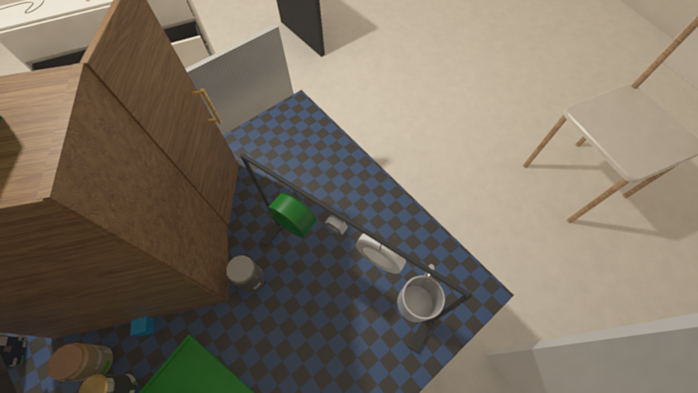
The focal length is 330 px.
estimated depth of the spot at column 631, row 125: 1.48 m
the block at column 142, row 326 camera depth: 0.91 m
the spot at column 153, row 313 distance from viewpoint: 0.93 m
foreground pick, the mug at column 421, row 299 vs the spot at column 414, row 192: the mug at column 421, row 299
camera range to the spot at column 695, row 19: 1.29 m
